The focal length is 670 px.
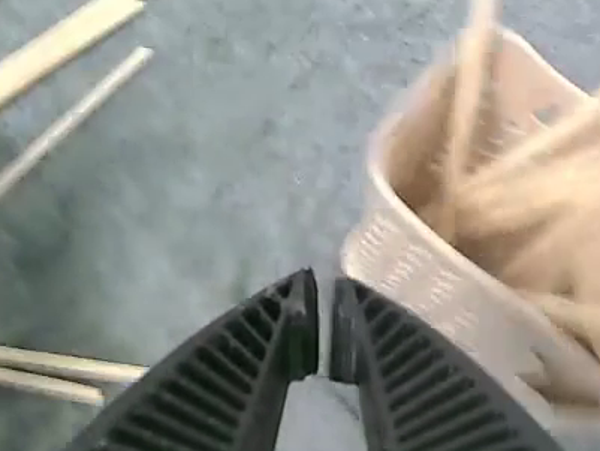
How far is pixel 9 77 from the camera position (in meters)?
0.387

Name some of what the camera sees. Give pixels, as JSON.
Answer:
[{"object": "basket", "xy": [425, 258]}]

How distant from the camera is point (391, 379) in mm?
102

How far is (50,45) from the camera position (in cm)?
39.4

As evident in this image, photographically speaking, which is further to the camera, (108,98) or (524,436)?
(108,98)

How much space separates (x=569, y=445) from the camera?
1.106 feet

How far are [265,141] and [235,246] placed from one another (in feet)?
0.204

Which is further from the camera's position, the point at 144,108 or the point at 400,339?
the point at 144,108

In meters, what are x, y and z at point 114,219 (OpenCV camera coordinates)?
(-0.096, -0.004, 0.366)

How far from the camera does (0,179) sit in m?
0.372

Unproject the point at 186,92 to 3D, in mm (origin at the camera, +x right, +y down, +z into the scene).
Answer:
(-64, -76, 388)

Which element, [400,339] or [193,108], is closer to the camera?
[400,339]

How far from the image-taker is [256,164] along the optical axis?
37.7 cm

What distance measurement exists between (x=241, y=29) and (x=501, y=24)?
16.1cm

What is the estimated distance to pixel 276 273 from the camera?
0.360 m

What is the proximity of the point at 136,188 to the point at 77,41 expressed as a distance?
0.097 m

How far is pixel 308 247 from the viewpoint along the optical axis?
364 millimetres
